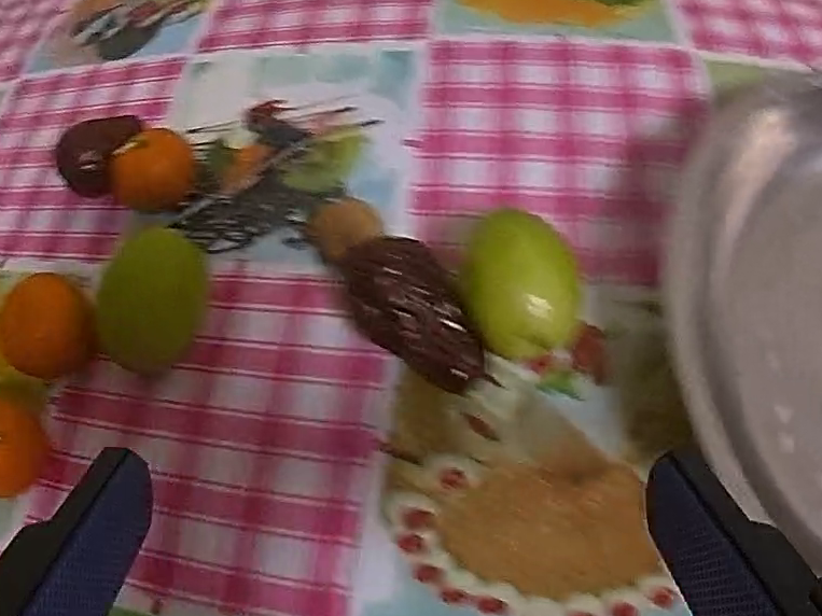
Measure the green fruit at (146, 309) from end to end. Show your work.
Real span ~ 4.8 cm
Edges: (119, 364), (183, 236)
Span in the image = sqrt((183 - 119)**2 + (364 - 236)**2) = 143 px
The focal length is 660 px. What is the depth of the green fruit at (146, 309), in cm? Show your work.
Depth = focal length * real span / span in the image = 660 * 4.8 / 143 = 22.2 cm
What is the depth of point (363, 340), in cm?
22.2
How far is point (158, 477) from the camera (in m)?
0.203
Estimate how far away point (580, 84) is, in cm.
26.6
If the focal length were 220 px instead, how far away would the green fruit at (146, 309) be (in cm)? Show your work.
Depth = focal length * real span / span in the image = 220 * 4.8 / 143 = 7.4 cm
